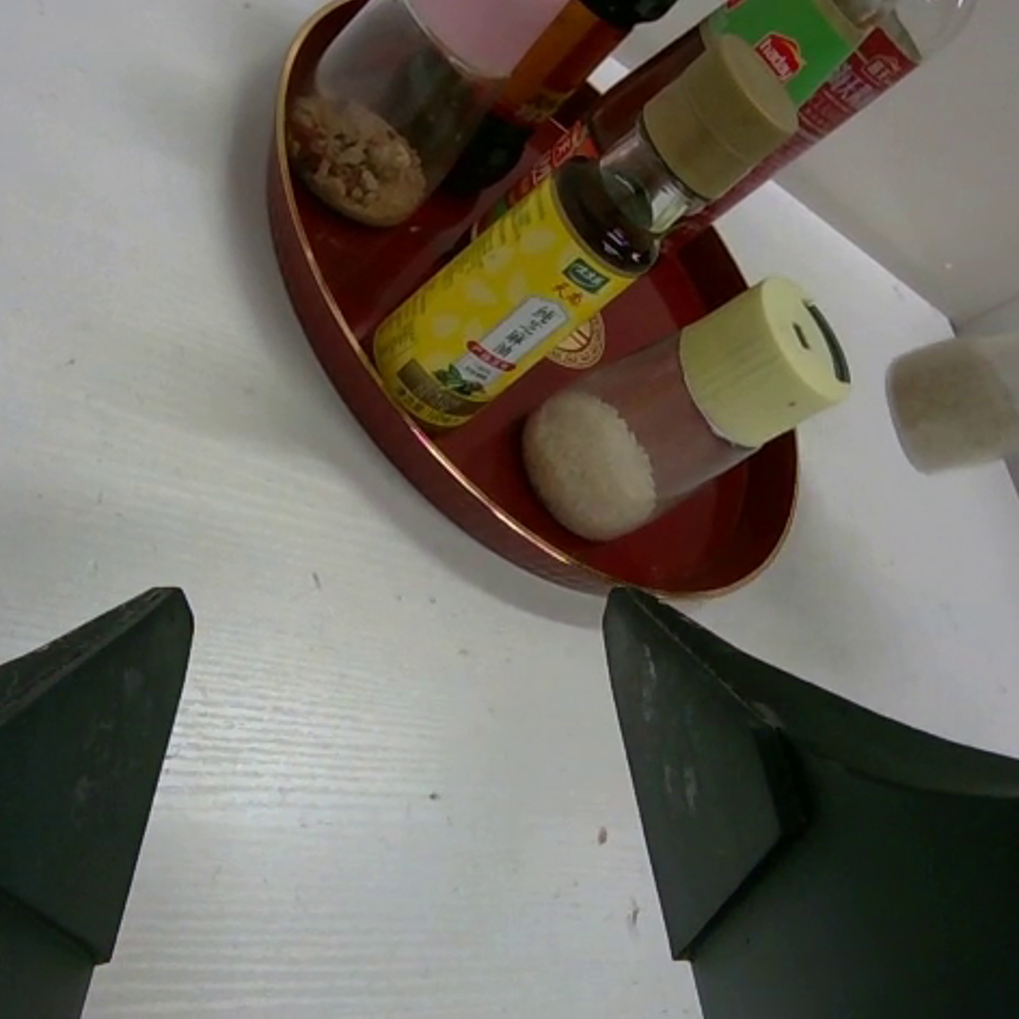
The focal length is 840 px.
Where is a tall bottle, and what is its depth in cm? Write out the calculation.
Pixel: (581, 236)
Edge pixels: (393, 396), (773, 76)
Apparent size = sqrt((773 - 393)^2 + (396 - 76)^2) = 497 px
Physical size: about 13.7 cm
Distance from the camera = focal length * physical size / apparent size = 840 * 13.7 / 497 = 23.2 cm
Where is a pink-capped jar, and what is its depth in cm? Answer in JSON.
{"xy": [396, 100], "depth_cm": 28.6}
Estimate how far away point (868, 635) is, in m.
0.453
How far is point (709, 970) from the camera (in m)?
0.096
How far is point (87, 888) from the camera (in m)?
0.106
